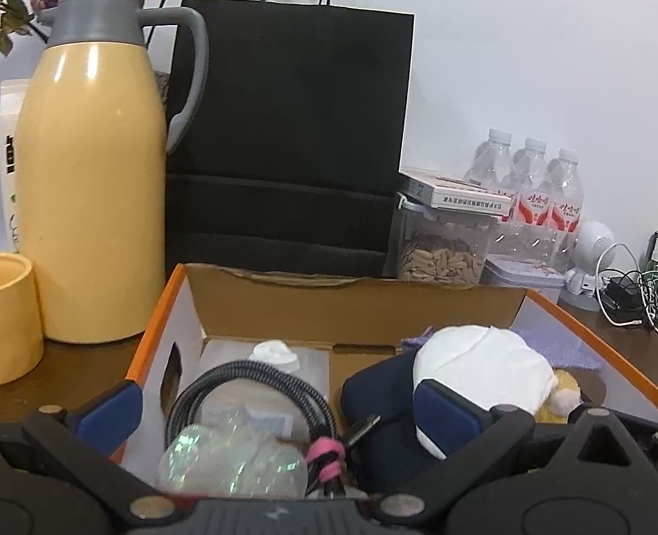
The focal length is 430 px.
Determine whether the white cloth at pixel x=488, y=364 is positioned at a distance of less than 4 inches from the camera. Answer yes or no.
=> no
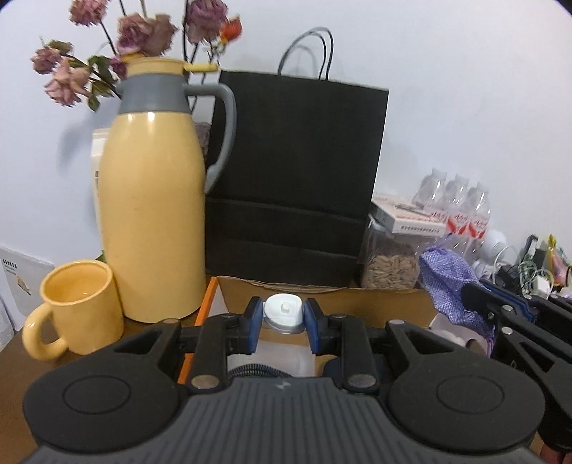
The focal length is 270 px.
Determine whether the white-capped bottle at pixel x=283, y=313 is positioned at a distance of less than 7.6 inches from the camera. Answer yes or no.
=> yes
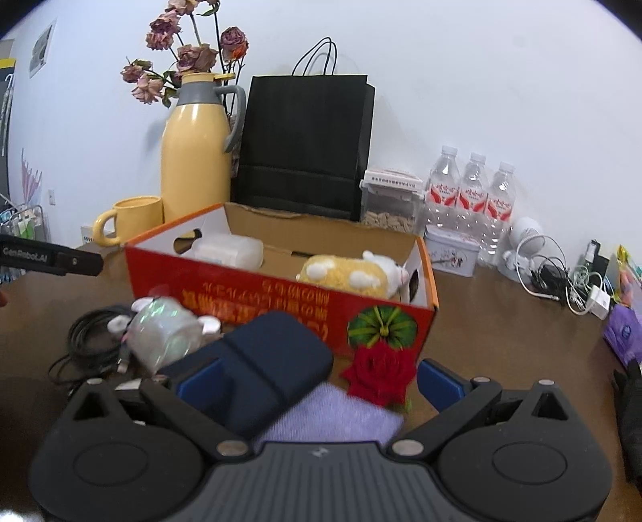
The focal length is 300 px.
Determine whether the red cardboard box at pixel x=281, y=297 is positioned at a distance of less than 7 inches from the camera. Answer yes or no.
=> no
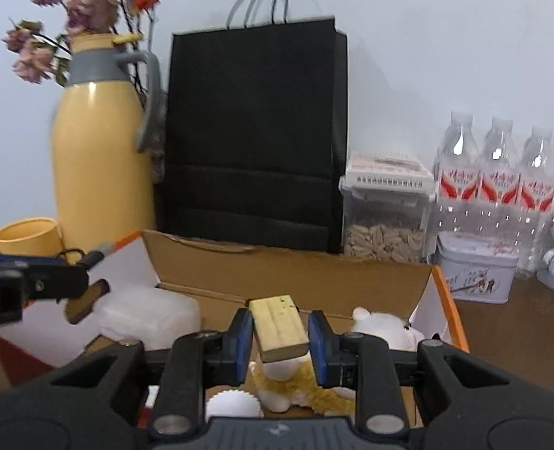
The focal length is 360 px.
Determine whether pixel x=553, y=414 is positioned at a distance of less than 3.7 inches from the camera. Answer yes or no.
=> yes
